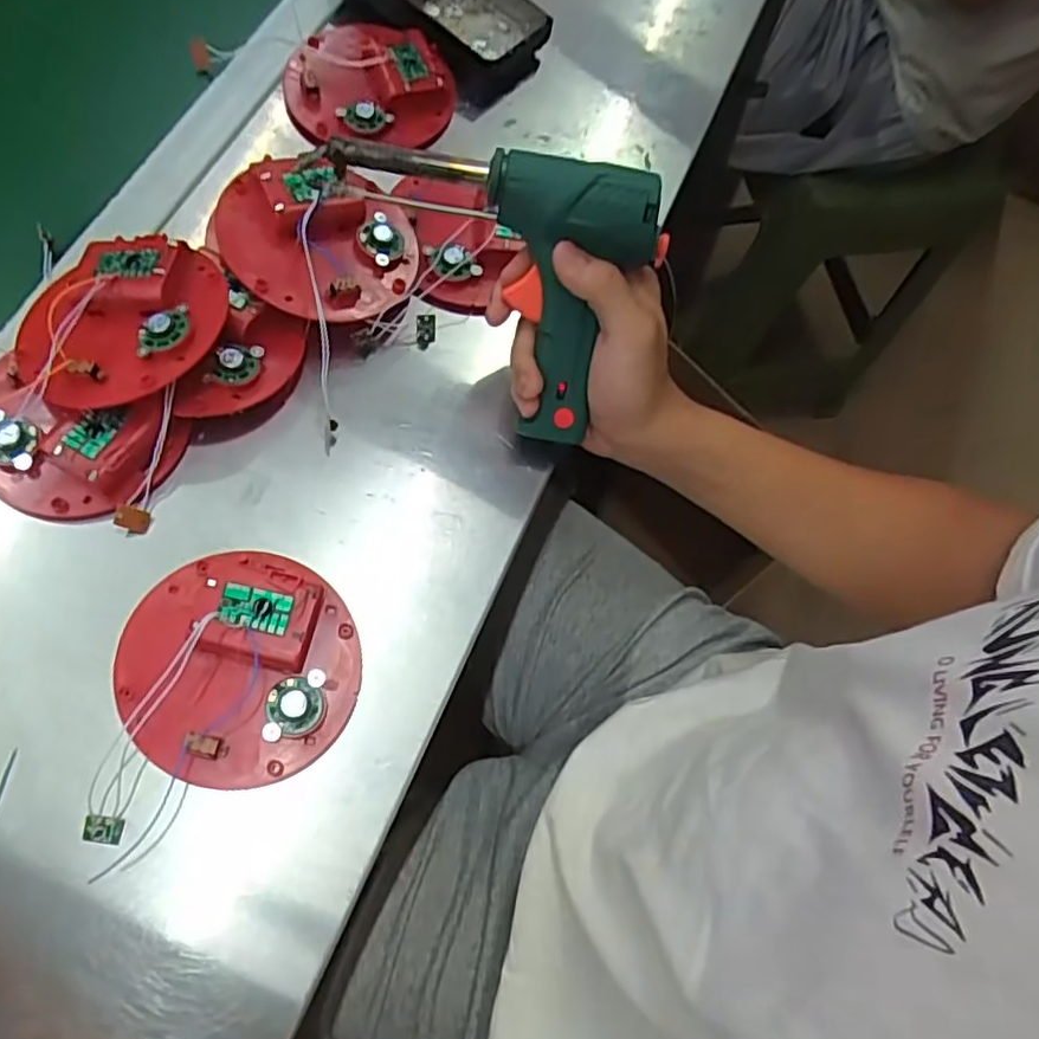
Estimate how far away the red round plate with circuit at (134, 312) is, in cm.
40.2
